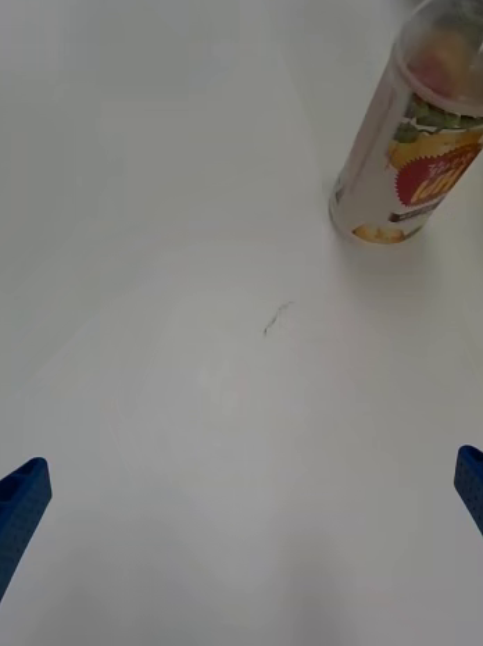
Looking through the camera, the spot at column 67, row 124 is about 14.8 in away.
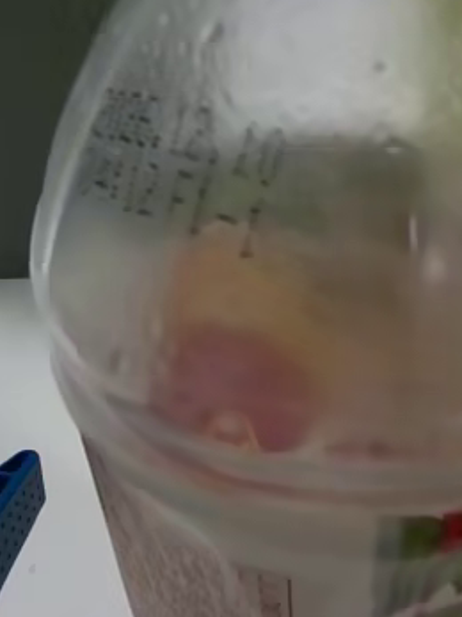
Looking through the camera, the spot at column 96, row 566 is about 8.2 in away.
